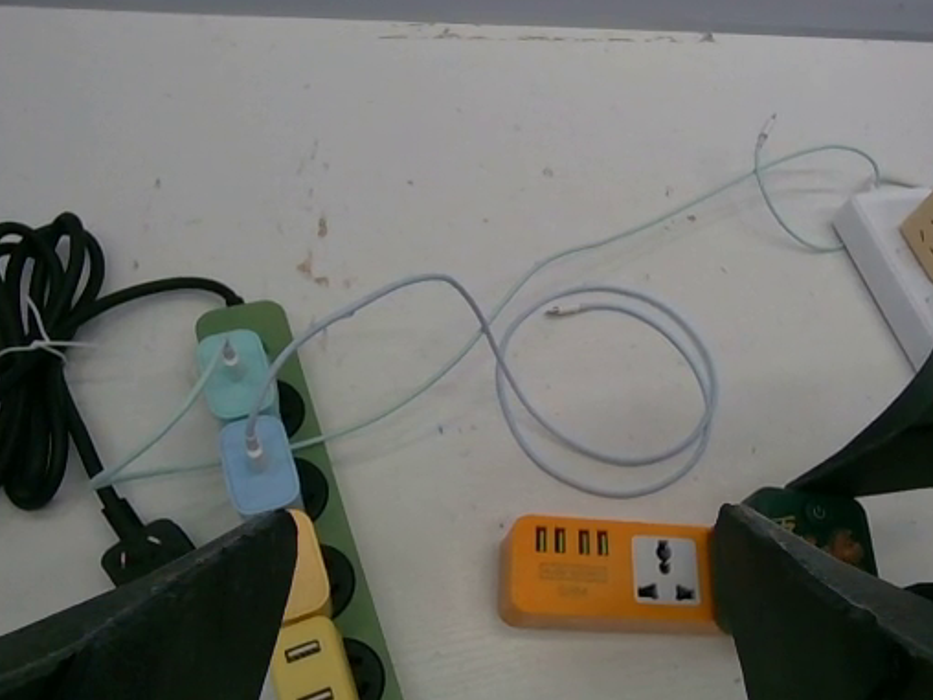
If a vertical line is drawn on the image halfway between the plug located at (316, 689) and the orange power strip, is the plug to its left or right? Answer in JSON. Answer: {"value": "left"}
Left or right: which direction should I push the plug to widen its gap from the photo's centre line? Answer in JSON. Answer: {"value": "left"}
